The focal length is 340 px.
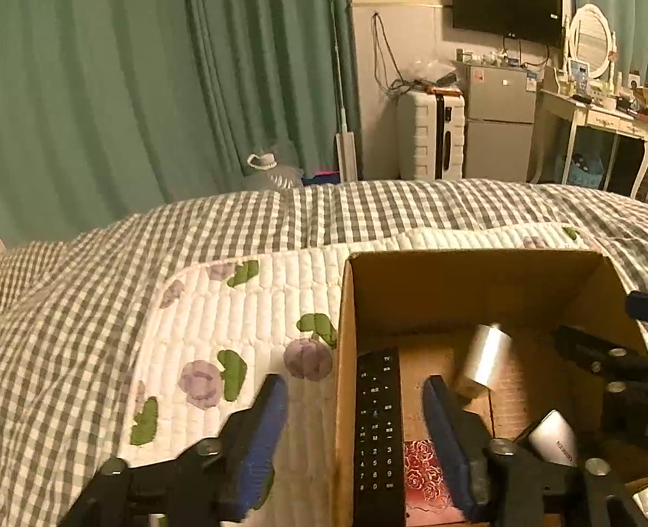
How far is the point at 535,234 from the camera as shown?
369mm

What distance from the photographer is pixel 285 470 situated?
227 mm

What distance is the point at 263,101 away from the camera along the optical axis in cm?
189.6

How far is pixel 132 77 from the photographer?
1078 millimetres

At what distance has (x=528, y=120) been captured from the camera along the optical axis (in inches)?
57.01

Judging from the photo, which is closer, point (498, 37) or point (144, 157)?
point (144, 157)

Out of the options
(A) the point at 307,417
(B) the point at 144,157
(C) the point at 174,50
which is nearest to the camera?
(A) the point at 307,417

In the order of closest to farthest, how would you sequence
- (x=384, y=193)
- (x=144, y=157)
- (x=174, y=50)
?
(x=384, y=193), (x=144, y=157), (x=174, y=50)

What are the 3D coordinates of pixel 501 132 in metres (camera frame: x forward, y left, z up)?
(1.499, -0.905, 0.712)

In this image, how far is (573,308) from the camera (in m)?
0.251

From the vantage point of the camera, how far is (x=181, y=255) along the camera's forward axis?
0.403 meters

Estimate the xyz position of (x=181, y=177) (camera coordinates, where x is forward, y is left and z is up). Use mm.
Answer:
(1554, 719, 438)

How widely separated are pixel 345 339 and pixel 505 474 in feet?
0.491

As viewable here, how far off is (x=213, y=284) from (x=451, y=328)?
0.256 metres

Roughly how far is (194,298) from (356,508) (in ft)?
0.866

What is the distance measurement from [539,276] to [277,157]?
1.730 m

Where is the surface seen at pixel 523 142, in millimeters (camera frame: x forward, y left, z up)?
(1524, -1063, 689)

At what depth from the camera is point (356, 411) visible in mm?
249

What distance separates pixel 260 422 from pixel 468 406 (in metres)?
0.224

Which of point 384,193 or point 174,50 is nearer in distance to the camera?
point 384,193

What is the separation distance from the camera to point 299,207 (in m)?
0.477

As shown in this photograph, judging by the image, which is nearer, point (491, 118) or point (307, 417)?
point (307, 417)

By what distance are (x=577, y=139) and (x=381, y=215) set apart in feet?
6.798
